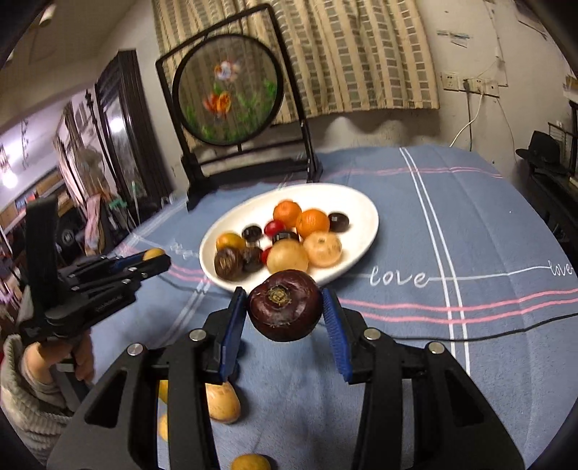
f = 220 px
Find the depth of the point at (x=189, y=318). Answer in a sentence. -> I'd estimate 9.7 inches.
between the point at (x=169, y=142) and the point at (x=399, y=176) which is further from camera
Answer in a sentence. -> My answer is the point at (x=169, y=142).
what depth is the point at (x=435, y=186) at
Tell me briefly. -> Depth: 12.6 inches.
